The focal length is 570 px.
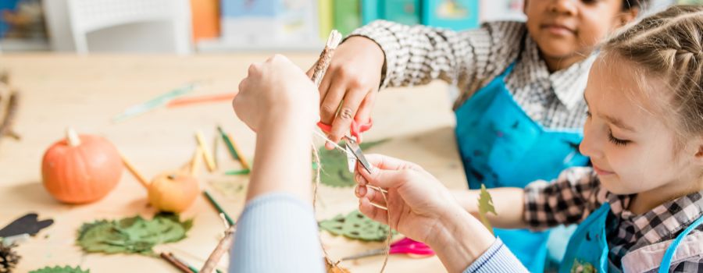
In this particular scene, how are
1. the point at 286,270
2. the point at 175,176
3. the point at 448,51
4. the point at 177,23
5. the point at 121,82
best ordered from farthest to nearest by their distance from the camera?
the point at 177,23
the point at 121,82
the point at 448,51
the point at 175,176
the point at 286,270

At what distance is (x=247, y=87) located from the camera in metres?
0.61

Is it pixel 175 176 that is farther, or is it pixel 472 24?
pixel 472 24

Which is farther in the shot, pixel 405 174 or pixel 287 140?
pixel 405 174

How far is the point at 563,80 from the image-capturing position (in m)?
1.11

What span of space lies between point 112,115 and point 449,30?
29.8 inches

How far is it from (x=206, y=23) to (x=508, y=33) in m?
1.67

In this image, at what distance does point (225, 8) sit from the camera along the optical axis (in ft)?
8.01

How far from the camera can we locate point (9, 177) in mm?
1021

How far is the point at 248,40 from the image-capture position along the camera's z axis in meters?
2.50

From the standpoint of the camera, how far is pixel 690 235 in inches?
28.9

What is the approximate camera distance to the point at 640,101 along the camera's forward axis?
2.30ft

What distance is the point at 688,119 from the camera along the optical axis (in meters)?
0.69

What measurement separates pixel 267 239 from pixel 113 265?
1.37 ft

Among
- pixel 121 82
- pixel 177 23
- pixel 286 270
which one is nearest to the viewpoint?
pixel 286 270

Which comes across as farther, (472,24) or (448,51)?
(472,24)

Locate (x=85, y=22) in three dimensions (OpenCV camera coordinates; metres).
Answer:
(-0.95, -0.41, 2.03)

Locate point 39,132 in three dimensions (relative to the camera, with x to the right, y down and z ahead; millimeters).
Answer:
(-654, -9, 1190)

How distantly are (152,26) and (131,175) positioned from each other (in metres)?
1.58

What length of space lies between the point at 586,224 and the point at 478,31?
1.45ft

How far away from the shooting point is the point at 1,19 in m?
2.47

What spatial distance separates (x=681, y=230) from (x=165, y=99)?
1060mm

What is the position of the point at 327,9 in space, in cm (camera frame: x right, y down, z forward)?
(-10, -55, 248)
